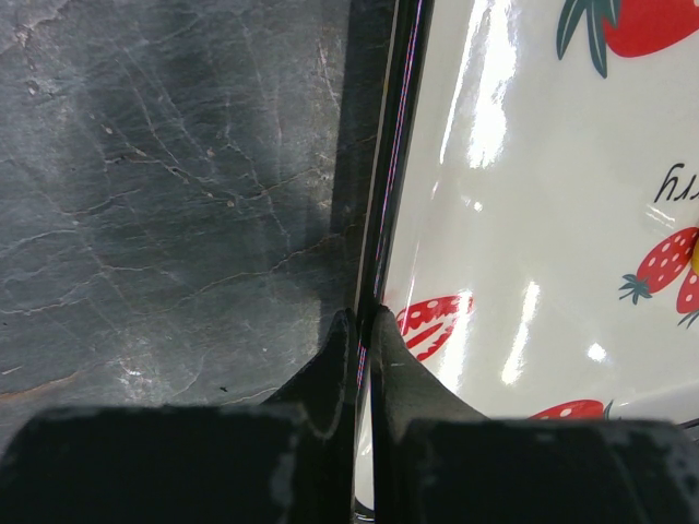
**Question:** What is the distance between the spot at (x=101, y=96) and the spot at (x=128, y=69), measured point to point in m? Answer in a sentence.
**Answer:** In the real scene, the spot at (x=101, y=96) and the spot at (x=128, y=69) are separated by 0.008 metres, point to point.

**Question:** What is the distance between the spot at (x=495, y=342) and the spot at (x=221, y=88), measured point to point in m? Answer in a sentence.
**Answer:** In the real scene, the spot at (x=495, y=342) and the spot at (x=221, y=88) are separated by 0.142 metres, point to point.

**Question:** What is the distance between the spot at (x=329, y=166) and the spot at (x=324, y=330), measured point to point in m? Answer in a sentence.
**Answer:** In the real scene, the spot at (x=329, y=166) and the spot at (x=324, y=330) are separated by 0.058 metres, point to point.

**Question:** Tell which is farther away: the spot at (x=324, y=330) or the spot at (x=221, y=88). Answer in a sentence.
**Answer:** Comparing the spot at (x=324, y=330) with the spot at (x=221, y=88), the object at greater depth is the spot at (x=324, y=330).

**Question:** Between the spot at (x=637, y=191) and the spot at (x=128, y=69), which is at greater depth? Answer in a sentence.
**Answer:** Of the spot at (x=637, y=191) and the spot at (x=128, y=69), the more remote from the camera is the spot at (x=637, y=191).

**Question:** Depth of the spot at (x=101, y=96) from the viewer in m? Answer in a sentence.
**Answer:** In this image, the depth of the spot at (x=101, y=96) is roughly 0.104 metres.

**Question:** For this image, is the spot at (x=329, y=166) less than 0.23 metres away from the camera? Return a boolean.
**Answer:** true

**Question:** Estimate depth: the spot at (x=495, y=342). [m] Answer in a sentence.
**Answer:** The spot at (x=495, y=342) appears at a camera distance of 0.193 metres.

